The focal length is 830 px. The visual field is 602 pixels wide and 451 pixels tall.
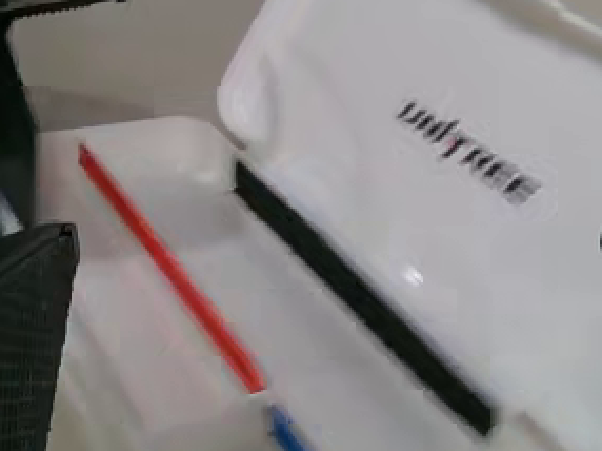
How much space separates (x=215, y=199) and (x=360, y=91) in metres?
0.078

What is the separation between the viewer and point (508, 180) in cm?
25.7

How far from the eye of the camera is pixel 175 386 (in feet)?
0.871

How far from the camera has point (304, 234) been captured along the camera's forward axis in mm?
308

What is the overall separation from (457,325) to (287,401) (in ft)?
0.194

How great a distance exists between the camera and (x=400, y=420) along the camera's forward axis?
26.3 cm

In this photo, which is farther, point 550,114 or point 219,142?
point 219,142

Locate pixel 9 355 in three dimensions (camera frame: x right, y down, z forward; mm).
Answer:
(-27, 12, 77)

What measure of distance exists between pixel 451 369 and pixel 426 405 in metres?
0.014

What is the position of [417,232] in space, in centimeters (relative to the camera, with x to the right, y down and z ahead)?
(3.9, 0.2, 28.1)

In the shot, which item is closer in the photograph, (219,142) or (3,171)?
(3,171)

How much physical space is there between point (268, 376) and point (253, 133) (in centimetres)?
10.7

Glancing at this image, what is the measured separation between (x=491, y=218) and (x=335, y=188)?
0.067 metres

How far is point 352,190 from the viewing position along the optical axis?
11.89 inches

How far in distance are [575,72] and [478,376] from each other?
96mm

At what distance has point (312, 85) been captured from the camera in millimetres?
321

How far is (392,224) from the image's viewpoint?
28.9cm

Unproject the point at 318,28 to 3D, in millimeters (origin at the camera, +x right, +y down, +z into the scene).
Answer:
(7, -77, 322)

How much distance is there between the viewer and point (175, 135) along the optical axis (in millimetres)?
354

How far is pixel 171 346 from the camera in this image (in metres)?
0.276
